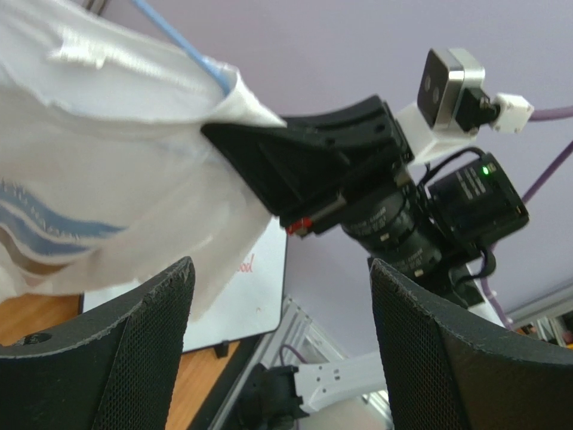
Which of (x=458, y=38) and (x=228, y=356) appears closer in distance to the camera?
(x=458, y=38)

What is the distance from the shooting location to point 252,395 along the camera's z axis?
669 millimetres

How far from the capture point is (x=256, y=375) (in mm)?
731

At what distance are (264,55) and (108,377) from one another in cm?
72.6

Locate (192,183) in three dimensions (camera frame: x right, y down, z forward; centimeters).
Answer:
(-6.8, -2.3, 27.9)

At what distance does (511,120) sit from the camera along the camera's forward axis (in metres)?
0.24

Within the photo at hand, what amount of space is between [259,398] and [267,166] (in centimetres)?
50.2

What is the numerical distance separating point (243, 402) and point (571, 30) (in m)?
0.78

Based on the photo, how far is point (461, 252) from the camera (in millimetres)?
315

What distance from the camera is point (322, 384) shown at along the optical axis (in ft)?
1.90

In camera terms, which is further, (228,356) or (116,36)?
(228,356)

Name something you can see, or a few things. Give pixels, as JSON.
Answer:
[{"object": "hanger wire", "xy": [185, 46]}, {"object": "shirt", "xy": [31, 179]}]

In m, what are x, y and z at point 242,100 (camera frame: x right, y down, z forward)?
(-0.027, -0.069, 0.235)

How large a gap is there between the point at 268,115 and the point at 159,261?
0.16 meters

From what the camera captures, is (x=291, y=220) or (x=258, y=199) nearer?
(x=291, y=220)

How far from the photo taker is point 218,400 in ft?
2.19

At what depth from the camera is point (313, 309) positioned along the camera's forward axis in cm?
94.7

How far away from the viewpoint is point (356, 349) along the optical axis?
0.95m
